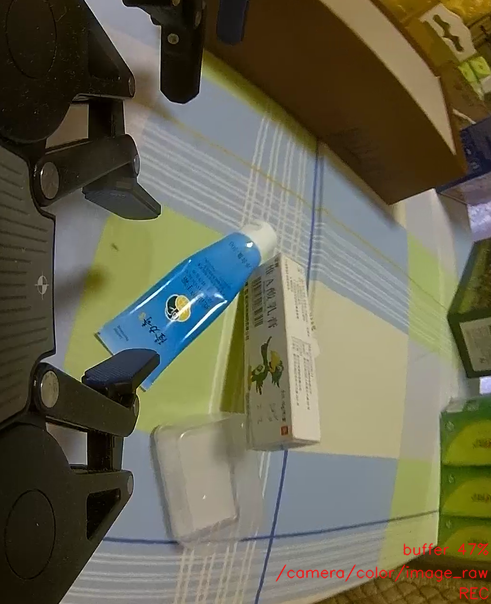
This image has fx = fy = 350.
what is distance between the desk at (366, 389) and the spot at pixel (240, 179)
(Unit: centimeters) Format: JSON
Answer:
{"result_cm": 23.1}
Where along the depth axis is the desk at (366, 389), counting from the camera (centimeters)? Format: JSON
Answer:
{"result_cm": 33.3}
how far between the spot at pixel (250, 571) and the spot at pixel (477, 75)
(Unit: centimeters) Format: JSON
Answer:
{"result_cm": 170.5}
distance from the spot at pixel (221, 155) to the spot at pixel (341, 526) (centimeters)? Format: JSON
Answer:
{"result_cm": 35.5}
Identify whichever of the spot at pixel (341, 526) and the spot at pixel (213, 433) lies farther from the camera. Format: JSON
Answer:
{"result": "spot at pixel (341, 526)"}
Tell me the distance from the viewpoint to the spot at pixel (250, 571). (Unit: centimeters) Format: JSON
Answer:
{"result_cm": 22.4}
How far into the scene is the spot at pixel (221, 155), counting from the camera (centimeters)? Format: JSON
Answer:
{"result_cm": 27.8}
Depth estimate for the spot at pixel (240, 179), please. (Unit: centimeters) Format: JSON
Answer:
{"result_cm": 28.5}
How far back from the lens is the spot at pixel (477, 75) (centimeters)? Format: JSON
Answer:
{"result_cm": 102.8}
